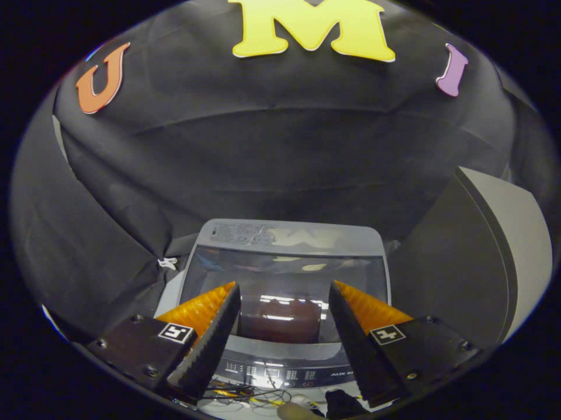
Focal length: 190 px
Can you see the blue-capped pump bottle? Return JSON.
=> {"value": false}
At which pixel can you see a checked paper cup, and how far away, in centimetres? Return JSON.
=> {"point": null, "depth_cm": null}
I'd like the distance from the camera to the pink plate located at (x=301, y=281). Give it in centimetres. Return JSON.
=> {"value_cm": null}
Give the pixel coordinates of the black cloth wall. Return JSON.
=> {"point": [273, 157]}
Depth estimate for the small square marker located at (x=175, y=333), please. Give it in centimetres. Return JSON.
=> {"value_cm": 6.0}
